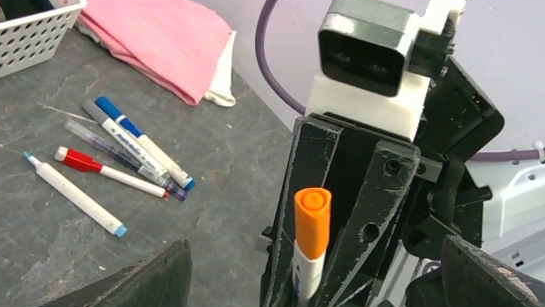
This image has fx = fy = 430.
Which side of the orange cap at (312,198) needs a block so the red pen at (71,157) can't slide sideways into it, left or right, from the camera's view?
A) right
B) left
B
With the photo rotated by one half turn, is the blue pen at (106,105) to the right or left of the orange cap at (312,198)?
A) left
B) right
B
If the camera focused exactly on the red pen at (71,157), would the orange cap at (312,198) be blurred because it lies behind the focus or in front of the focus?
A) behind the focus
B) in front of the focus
B
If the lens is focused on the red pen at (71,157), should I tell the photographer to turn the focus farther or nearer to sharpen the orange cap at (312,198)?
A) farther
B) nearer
B
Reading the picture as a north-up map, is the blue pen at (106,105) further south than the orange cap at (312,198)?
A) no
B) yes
A
